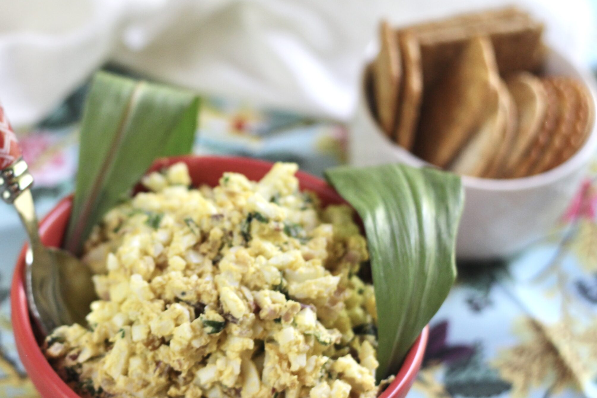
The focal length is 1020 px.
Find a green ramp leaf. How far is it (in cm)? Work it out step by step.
Location: (404, 246)
Opposite edges: (399, 368), (402, 165)
Apparent span = √((402 − 399)² + (368 − 165)²) = 203 px
Real span ≈ 6.8 cm
Distance from the camera = focal length × real span / apparent span = 1020 × 6.8 / 203 = 34.2 cm
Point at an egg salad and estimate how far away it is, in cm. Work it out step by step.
Location: (224, 313)
Opposite edges: (47, 338), (372, 304)
Apparent span = √((372 − 47)² + (338 − 304)²) = 327 px
Real span ≈ 10.2 cm
Distance from the camera = focal length × real span / apparent span = 1020 × 10.2 / 327 = 31.8 cm
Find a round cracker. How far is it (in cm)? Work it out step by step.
Location: (526, 113)
Opposite edges: (514, 165), (531, 74)
Apparent span = √((531 − 514)² + (165 − 74)²) = 93 px
Real span ≈ 3.8 cm
Distance from the camera = focal length × real span / apparent span = 1020 × 3.8 / 93 = 41.7 cm
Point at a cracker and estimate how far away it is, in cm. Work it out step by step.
Location: (457, 104)
Opposite edges: (426, 160), (489, 40)
Apparent span = √((489 − 426)² + (160 − 40)²) = 136 px
Real span ≈ 5.7 cm
Distance from the camera = focal length × real span / apparent span = 1020 × 5.7 / 136 = 42.8 cm
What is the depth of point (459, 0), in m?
0.512
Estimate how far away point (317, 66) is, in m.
0.513
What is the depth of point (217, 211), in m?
0.335
